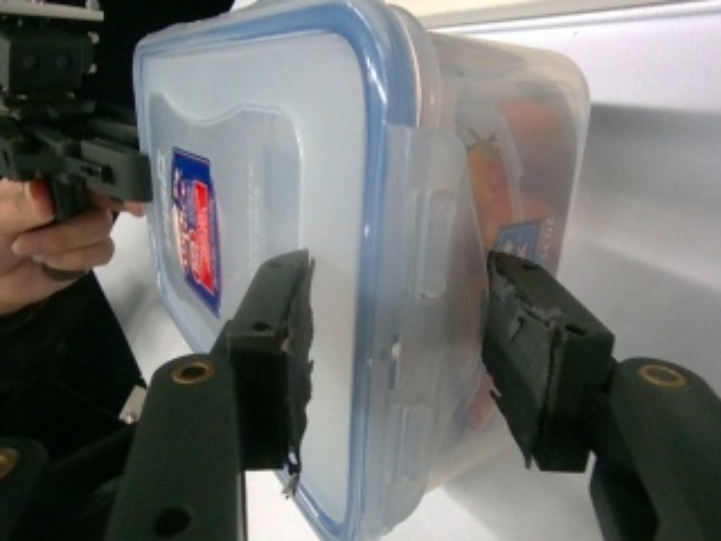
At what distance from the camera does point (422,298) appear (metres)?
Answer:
It's about 0.089 m away.
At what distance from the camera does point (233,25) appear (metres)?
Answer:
Estimated at 0.123 m.
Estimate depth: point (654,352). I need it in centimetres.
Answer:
13.5 cm, roughly.
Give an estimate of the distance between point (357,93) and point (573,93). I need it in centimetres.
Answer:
That's roughly 6.4 cm.
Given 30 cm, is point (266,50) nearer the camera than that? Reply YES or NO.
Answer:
YES.
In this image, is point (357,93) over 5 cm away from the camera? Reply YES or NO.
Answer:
YES.
